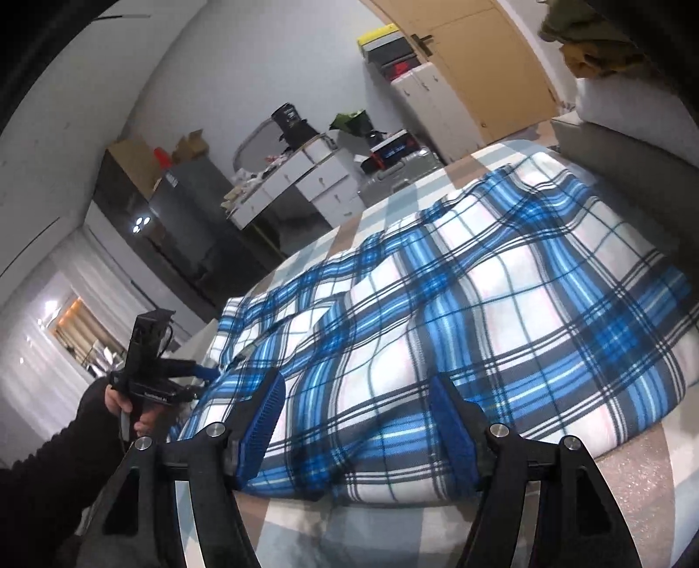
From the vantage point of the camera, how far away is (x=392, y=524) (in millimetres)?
119

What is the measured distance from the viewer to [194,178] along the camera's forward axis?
1651mm

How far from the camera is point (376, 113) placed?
5.071 feet

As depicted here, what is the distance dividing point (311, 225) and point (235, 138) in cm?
102.0

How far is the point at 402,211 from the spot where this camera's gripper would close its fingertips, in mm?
313

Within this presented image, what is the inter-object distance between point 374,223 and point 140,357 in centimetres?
39.8

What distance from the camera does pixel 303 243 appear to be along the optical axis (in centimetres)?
186.9

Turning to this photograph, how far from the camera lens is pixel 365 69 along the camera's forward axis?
1.331m

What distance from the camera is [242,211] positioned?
171.0 centimetres

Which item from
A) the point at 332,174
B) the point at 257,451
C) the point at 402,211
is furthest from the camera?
the point at 332,174

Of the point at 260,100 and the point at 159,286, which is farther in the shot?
the point at 159,286

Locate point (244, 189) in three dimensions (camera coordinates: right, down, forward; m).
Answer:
(-0.784, -0.769, 1.634)

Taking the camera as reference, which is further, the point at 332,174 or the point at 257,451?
the point at 332,174

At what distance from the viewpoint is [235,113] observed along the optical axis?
5.205ft

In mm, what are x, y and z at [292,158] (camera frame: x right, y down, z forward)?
(-401, -863, 1434)

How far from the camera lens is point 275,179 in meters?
1.528

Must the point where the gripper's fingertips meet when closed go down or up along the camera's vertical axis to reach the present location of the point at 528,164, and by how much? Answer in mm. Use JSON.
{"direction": "up", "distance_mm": 167}

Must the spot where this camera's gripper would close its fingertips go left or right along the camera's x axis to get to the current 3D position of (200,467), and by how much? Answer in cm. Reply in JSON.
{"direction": "left", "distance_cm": 4.4}

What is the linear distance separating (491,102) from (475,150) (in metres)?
0.626

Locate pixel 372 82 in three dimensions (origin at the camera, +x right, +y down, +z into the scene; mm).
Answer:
(98, -1493, 1391)

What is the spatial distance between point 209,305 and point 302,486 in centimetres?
274.1

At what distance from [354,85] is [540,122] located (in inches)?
53.49

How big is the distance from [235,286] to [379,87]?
6.411 ft

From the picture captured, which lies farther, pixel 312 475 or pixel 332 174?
pixel 332 174

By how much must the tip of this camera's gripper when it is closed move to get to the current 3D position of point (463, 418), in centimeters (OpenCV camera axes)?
(3.6, 0.5, -4.6)

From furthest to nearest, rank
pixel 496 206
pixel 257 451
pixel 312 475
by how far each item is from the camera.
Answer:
1. pixel 496 206
2. pixel 312 475
3. pixel 257 451

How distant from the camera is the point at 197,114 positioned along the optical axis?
1.561 m
